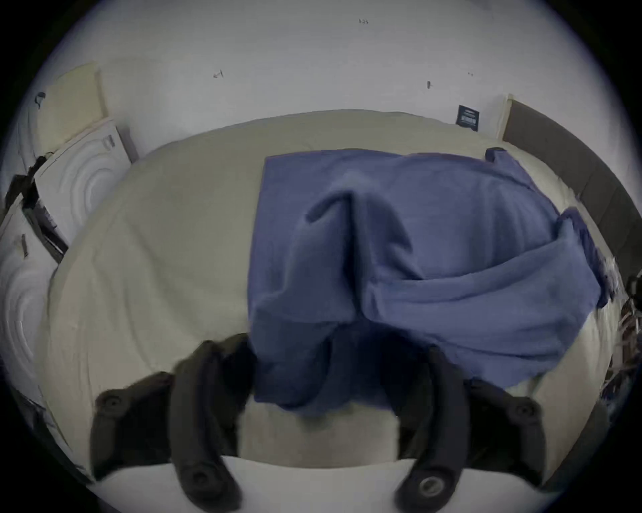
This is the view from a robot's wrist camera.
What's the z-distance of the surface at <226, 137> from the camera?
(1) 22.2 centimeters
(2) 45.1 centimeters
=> (2) 45.1 centimeters
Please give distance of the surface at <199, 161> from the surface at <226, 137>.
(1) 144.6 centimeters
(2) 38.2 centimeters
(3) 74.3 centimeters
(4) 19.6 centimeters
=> (4) 19.6 centimeters
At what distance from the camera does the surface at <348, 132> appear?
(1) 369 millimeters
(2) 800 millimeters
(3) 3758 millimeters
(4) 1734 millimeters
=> (1) 369 millimeters
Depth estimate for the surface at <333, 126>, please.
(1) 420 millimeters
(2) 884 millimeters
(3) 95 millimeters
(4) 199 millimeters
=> (1) 420 millimeters
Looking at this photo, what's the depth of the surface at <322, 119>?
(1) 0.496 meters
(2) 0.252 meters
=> (1) 0.496 meters
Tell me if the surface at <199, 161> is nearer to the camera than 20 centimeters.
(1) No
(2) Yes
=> (1) No
